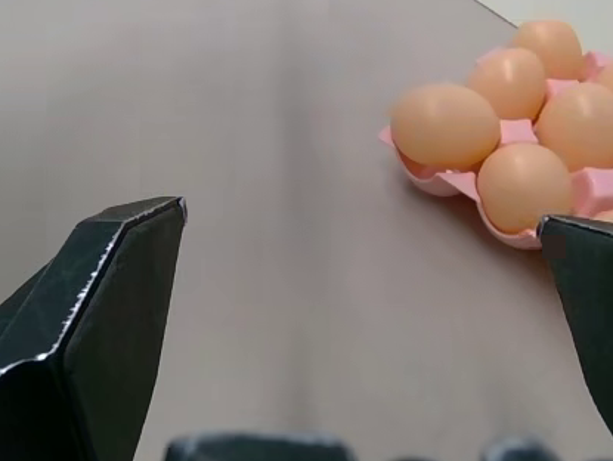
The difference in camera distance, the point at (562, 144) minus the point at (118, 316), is 192 millimetres.
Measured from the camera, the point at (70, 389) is 61 millimetres away.
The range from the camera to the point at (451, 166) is 261 millimetres.
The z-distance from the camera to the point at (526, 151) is 248 millimetres.
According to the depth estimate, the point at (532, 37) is 299 millimetres from the camera.
